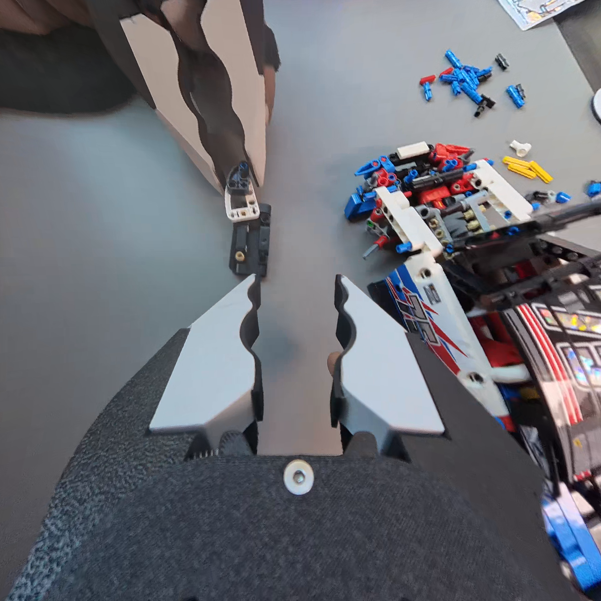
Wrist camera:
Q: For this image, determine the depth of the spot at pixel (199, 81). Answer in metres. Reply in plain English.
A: Maybe 0.228 m.
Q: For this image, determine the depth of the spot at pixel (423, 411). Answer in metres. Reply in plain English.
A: Maybe 0.066 m.
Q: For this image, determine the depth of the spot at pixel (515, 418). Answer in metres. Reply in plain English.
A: Maybe 0.126 m.
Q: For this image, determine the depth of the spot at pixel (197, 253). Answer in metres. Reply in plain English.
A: Maybe 0.191 m.
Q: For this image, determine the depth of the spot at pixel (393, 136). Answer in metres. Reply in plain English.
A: Maybe 0.227 m.
